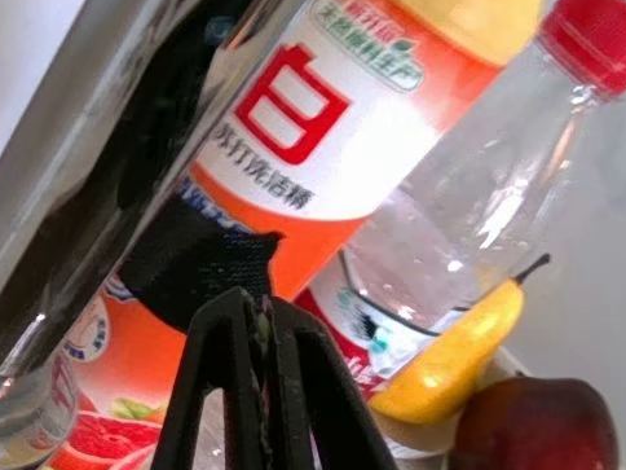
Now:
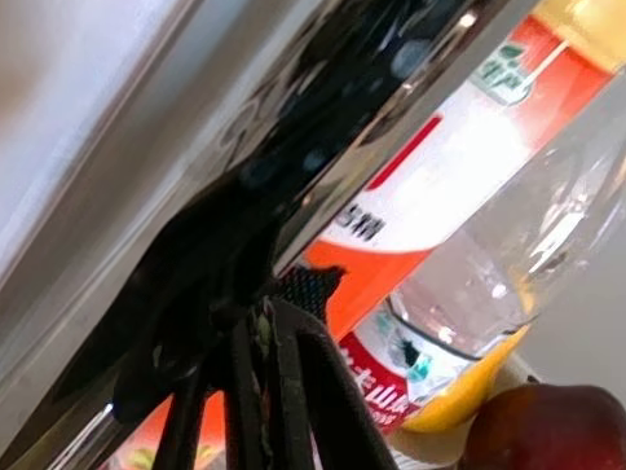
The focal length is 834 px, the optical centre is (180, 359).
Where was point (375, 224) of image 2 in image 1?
[304, 195]
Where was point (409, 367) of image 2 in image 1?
[370, 339]
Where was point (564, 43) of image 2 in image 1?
[444, 38]
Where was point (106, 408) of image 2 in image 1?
[46, 308]
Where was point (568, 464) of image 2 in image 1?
[548, 450]
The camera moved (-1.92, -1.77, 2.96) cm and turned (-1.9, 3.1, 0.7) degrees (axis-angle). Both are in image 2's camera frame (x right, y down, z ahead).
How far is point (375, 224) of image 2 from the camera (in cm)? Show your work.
In image 1: (304, 195)
Lens distortion: small
Corrected for the turn = (304, 195) rotated by (1.9, -3.1, -0.7) degrees = (257, 166)
Shift in x = 257 - 375 = -118 px
Pixels from centre = 257 - 180 = 77 px
Depth = (focal length × move right - pixels from centre × move ahead) / shift = (834 × (-1.92) - 77 × 2.96) / (-118) = (-1601.28 - 227.92) / (-118) = -1829.2 / (-118) = 15.5 cm
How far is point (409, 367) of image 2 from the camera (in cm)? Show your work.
In image 1: (370, 339)
Lens distortion: small
Corrected for the turn = (370, 339) rotated by (1.9, -3.1, -0.7) degrees = (323, 310)
Shift in x = 323 - 409 = -86 px
Pixels from centre = 323 - 180 = 143 px
Depth = (focal length × move right - pixels from centre × move ahead) / shift = (834 × (-1.92) - 143 × 2.96) / (-86) = (-1601.28 - 423.28) / (-86) = -2024.56 / (-86) = 23.5 cm
